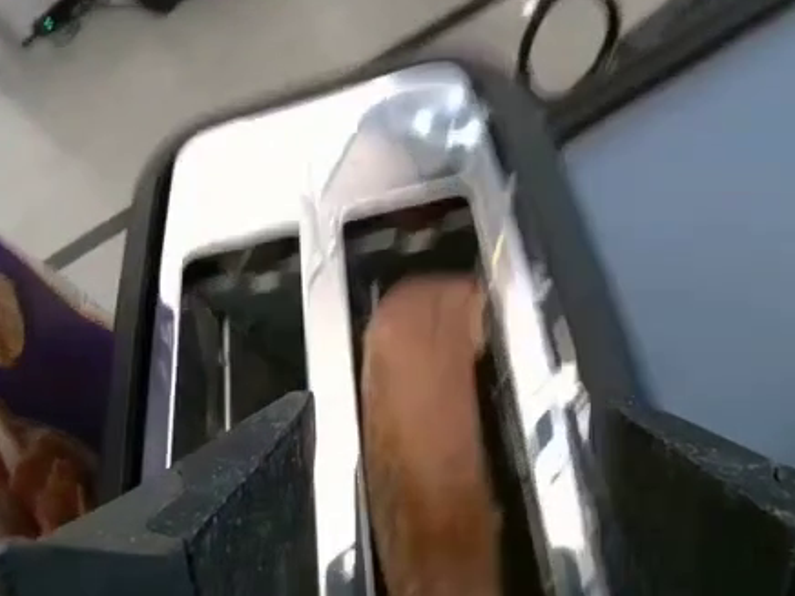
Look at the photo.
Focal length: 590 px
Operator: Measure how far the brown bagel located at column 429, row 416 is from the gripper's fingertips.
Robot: around 1 centimetre
